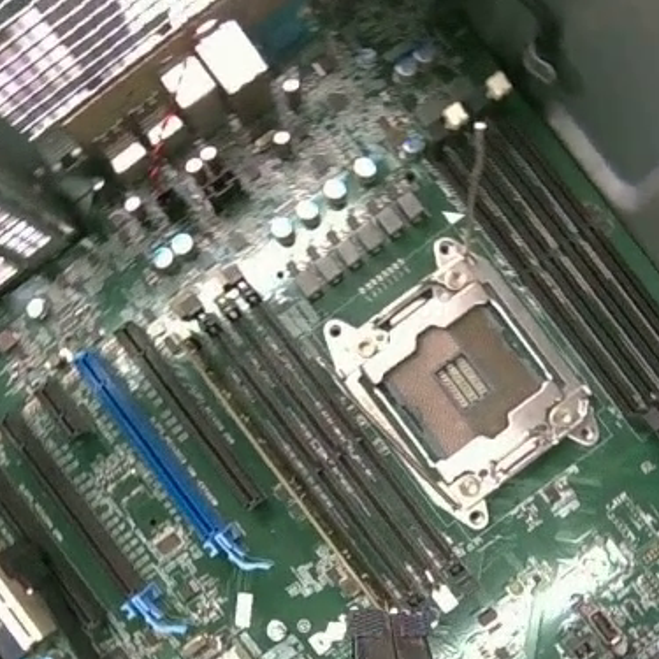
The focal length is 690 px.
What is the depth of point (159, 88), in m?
0.267
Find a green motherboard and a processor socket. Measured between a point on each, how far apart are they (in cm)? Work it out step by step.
Green motherboard: at (584, 577), depth ≈ 28.0 cm
Processor socket: at (454, 371), depth ≈ 28.0 cm
Difference across the image ≈ 9.9 cm
Depth difference = 28.0 - 28.0 = 0.0 cm
Total distance = sqrt(difference across the image^2 + depth difference^2) = sqrt(9.9^2 + 0.0^2) = 9.9 cm
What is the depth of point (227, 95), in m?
0.261
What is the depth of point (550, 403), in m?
0.275
